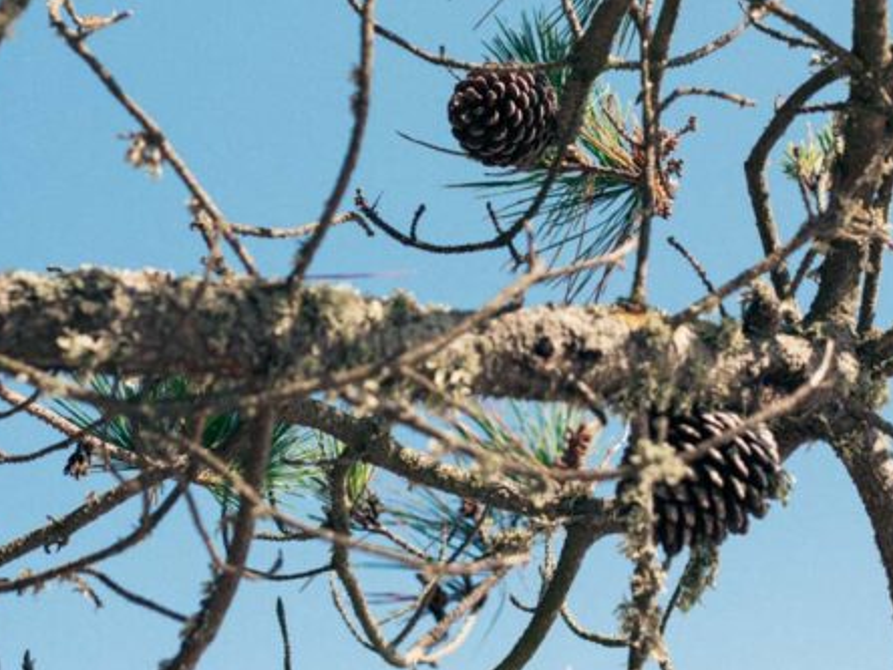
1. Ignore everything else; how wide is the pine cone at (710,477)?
0.08 metres.
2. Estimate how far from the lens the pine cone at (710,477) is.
1.34 metres.
